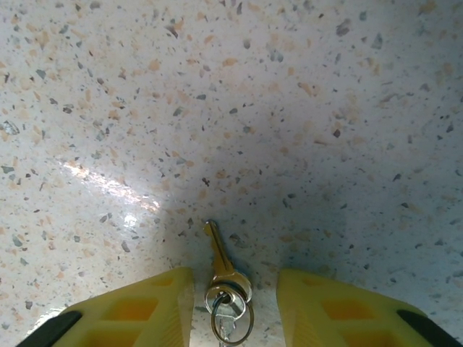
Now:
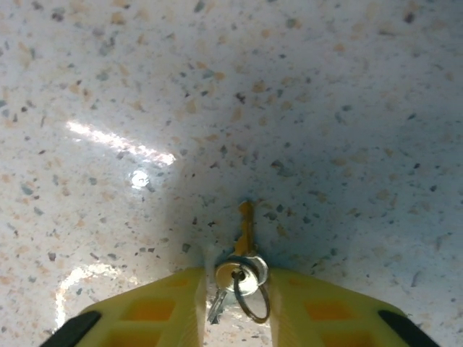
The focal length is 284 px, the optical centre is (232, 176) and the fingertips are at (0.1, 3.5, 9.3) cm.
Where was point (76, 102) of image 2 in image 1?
[72, 173]
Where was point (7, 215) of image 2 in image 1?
out of view
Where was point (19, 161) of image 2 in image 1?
[15, 217]
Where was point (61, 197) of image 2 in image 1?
[46, 250]
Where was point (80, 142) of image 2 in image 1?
[70, 206]
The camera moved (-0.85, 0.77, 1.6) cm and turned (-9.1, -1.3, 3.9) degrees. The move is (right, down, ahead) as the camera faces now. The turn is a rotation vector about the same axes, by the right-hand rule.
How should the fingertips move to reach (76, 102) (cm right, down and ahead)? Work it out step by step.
Match in image 1: (72, 173)
Lens distortion: small
Corrected for the turn = (72, 173) rotated by (9.1, 1.3, -3.9) degrees = (77, 139)
Shift in y = 139 - 102 = 37 px
Pixels from centre = 139 - 176 = -37 px
Depth = (focal length * move down - pixels from centre * move ahead) / shift = (284 * 0.77 - (-37) * 1.6) / 37 = (218.68 - (-59.2)) / 37 = 277.88 / 37 = 7.5 cm
Right of the camera = (x - centre x) * depth / focal length = (76 - 232) * 7.5 / 284 = -4.1 cm
Down from the camera = (y - centre y) * depth / focal length = (102 - 176) * 7.5 / 284 = -2.0 cm
Offset = (right, down, depth) - fingertips = (-4.1, -2.0, 7.5) - (0.1, 3.5, 9.3) = (-4.2, -5.5, -1.8) cm
Between the fingers? no
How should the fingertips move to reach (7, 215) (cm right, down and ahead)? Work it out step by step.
Match in image 1: out of view, so can't triangulate
Depth by eye ~ 8.9 cm
Right of the camera = (x - centre x) * depth / focal length = (7 - 232) * 8.9 / 284 = -7.1 cm
Down from the camera = (y - centre y) * depth / focal length = (215 - 176) * 8.9 / 284 = 1.2 cm
Offset = (right, down, depth) - fingertips = (-7.1, 1.2, 8.9) - (0.1, 3.5, 9.3) = (-7.2, -2.3, -0.4) cm
Between the fingers? no
